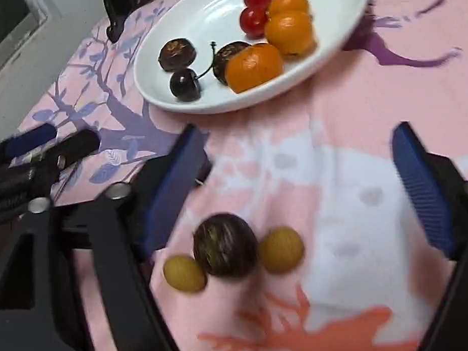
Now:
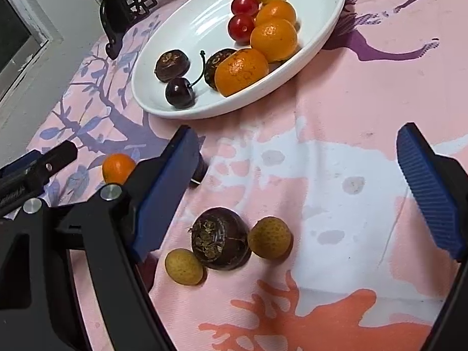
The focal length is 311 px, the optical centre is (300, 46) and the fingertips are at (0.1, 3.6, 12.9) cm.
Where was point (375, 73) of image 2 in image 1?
[395, 79]
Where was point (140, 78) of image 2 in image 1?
[143, 65]
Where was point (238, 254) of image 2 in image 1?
[244, 262]
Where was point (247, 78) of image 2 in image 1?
[261, 76]
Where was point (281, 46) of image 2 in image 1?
[296, 37]
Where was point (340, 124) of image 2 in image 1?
[358, 130]
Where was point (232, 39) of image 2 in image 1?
[243, 31]
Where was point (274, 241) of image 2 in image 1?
[284, 251]
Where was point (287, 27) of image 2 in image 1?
[304, 20]
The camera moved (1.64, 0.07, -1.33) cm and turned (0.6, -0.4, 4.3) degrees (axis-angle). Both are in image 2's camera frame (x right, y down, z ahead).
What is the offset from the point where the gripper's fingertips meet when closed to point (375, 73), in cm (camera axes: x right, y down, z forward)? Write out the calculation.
Match in image 1: (395, 79)
Lens distortion: too large to triangulate
Depth: about 23.6 cm
Right of the camera = (x - centre x) * depth / focal length = (375 - 300) * 23.6 / 311 = 5.7 cm
Down from the camera = (y - centre y) * depth / focal length = (73 - 46) * 23.6 / 311 = 2.0 cm
From the fingertips = (right, down, depth) - fingertips = (5.7, 2.0, 23.6) - (0.1, 3.6, 12.9) = (5.6, -1.6, 10.7) cm
Between the fingers? no
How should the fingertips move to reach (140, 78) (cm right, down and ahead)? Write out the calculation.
Match in image 1: (143, 65)
Lens distortion: too large to triangulate
Depth: about 31.6 cm
Right of the camera: about -17.9 cm
Down from the camera: about 3.6 cm
From the fingertips = (right, down, depth) - fingertips = (-17.9, 3.6, 31.6) - (0.1, 3.6, 12.9) = (-18.0, 0.0, 18.7) cm
Between the fingers? no
